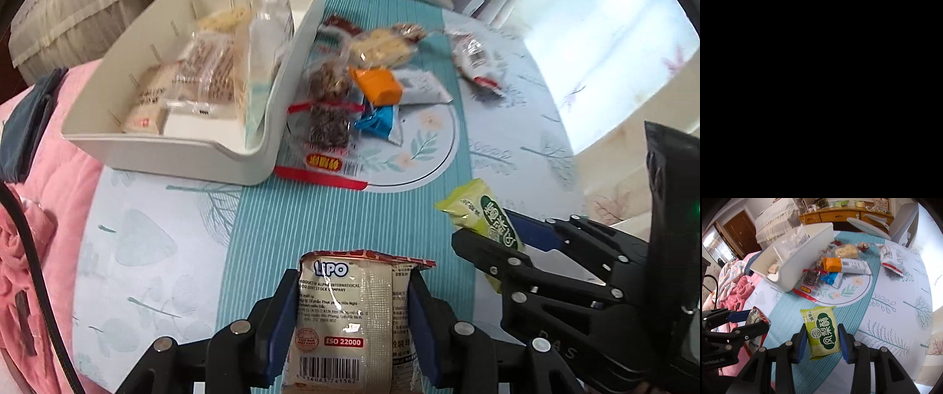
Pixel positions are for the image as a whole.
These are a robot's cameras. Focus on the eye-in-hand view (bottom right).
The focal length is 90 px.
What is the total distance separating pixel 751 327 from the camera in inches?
3.40

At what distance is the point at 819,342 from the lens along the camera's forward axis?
0.100 m

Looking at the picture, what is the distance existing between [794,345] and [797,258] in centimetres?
21.5

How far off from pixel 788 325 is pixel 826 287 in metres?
0.138

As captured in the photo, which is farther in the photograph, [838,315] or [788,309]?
[788,309]

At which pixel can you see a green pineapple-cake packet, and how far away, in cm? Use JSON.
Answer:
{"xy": [822, 332], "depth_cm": 10.5}

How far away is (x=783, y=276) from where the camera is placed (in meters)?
0.207

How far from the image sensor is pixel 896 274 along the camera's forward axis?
0.202m

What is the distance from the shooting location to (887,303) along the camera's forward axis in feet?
0.583

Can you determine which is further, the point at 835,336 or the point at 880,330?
the point at 880,330

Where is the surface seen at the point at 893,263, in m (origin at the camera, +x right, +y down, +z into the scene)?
(0.185, -0.101, 0.172)

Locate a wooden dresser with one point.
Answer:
(837,214)

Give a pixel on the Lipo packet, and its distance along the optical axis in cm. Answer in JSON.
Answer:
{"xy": [754, 317], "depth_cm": 11.1}

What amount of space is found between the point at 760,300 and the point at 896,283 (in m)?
0.447

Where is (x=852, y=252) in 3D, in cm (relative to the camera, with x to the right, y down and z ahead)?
(9.0, -14.7, 23.8)

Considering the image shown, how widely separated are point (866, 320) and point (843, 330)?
10.3cm

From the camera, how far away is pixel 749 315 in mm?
116

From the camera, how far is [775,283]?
0.693 feet

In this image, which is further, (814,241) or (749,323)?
(814,241)

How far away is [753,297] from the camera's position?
314 mm
